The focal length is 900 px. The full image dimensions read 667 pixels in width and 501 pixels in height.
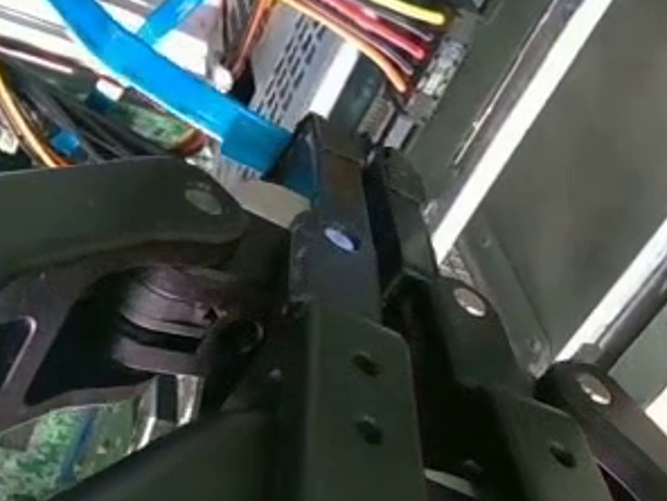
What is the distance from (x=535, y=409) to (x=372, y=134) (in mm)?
100

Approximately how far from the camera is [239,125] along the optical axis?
0.515 feet

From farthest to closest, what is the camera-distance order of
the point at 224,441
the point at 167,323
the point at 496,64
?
the point at 496,64
the point at 167,323
the point at 224,441

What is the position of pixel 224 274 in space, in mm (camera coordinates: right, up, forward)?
(-14, -3, 114)

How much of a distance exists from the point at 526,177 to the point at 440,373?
0.612 feet

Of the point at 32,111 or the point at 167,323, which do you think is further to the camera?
the point at 32,111

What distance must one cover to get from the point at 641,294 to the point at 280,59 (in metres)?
0.105

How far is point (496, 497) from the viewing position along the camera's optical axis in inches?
3.74

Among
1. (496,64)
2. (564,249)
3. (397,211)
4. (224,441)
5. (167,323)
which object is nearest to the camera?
(224,441)

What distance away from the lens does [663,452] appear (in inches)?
4.58

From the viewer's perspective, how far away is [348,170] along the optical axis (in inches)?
5.71

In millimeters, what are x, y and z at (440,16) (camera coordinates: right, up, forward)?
(20, 44, 168)

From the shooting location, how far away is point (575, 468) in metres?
0.095

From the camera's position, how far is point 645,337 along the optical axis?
0.685 ft

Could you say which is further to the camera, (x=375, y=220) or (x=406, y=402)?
(x=375, y=220)

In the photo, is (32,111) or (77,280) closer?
(77,280)

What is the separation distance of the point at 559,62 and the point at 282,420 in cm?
12.4

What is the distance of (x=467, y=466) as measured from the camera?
10.4 centimetres

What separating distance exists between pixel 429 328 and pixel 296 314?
3.0 cm

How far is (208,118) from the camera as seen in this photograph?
156 mm

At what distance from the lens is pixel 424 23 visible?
0.562ft

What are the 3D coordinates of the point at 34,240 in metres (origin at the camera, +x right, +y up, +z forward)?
(-0.031, 0.001, 0.090)

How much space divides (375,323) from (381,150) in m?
0.068
